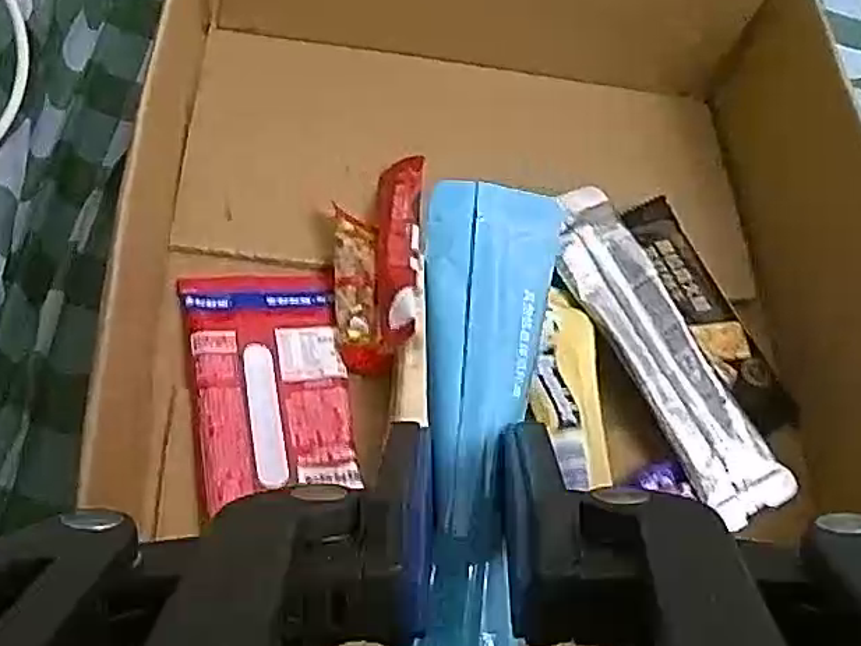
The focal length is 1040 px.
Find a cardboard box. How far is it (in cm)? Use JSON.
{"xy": [342, 20], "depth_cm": 48.3}
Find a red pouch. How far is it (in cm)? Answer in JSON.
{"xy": [272, 398], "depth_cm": 36.4}
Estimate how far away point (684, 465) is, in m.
0.38
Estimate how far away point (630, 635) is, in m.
0.09
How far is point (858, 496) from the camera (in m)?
0.36
